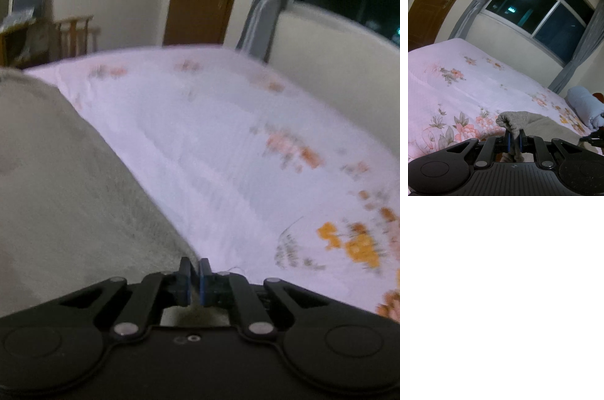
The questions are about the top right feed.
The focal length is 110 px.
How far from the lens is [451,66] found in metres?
0.42

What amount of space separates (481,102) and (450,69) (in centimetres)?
20.1

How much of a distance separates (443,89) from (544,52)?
1.60 m

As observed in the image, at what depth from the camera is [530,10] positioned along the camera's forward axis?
1.23 metres

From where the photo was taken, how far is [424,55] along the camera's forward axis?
0.35m

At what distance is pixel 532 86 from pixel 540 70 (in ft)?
2.89

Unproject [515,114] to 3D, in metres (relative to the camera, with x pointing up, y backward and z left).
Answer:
(-0.024, -0.161, -0.014)

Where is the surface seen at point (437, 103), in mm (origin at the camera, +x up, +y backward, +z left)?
(-11, -240, 167)

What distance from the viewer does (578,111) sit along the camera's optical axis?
107.1cm

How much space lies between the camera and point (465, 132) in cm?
22.8

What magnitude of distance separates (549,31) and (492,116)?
1.68m

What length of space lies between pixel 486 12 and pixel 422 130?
5.183ft

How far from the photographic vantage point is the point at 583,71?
1.73 m

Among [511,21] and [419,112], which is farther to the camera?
[511,21]

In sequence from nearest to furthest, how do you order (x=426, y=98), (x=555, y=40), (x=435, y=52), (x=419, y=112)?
(x=419, y=112) < (x=426, y=98) < (x=435, y=52) < (x=555, y=40)

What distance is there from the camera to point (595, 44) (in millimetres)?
1359

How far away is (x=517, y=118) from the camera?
0.514ft

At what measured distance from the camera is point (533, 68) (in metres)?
1.63

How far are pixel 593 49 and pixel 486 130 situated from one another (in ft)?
7.15

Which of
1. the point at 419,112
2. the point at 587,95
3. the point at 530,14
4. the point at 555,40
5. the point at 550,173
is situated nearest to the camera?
the point at 550,173

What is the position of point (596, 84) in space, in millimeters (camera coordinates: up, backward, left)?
(255, -1420, -1510)

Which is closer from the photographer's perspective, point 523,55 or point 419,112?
point 419,112

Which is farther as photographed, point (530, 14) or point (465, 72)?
point (530, 14)
